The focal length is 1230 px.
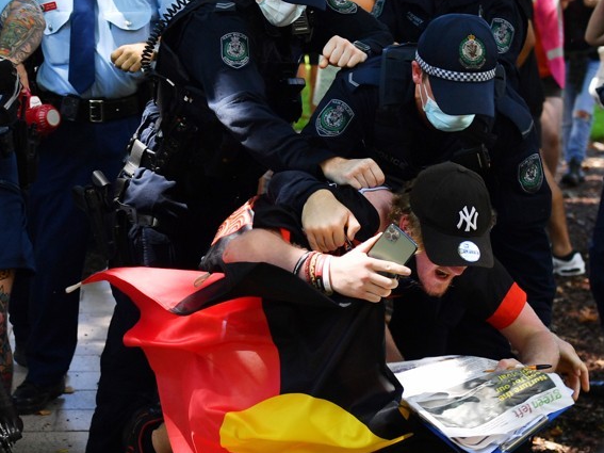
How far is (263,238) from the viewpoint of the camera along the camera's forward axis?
3.36m

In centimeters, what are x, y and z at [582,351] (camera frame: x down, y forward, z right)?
(62, 626, 140)

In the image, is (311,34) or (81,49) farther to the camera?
(81,49)

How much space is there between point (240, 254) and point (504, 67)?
161cm

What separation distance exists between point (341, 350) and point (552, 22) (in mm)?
6117

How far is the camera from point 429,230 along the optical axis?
3.25 metres

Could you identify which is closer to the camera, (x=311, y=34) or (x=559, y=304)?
(x=311, y=34)

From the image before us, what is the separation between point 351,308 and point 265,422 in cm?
37

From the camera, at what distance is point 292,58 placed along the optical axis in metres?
4.06

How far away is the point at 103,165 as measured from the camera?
4.98m

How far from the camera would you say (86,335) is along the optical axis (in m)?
6.06

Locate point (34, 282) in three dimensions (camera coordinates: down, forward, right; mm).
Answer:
(234, 5026, -1105)

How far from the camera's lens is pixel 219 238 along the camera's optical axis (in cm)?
354

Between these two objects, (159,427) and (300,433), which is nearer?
(300,433)

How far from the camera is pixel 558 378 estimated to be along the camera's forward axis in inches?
127

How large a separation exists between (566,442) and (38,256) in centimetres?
230

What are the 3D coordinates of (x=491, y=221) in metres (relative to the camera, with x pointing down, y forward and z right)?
(-0.01, 3.28, 0.50)

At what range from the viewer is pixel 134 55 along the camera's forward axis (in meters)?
4.35

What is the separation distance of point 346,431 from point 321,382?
14 centimetres

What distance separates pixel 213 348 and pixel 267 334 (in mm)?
157

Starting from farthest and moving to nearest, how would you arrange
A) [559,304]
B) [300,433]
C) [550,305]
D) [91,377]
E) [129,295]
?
1. [559,304]
2. [91,377]
3. [550,305]
4. [129,295]
5. [300,433]

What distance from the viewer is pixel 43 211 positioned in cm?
499

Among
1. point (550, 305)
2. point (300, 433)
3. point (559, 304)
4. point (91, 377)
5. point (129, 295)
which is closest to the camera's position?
point (300, 433)
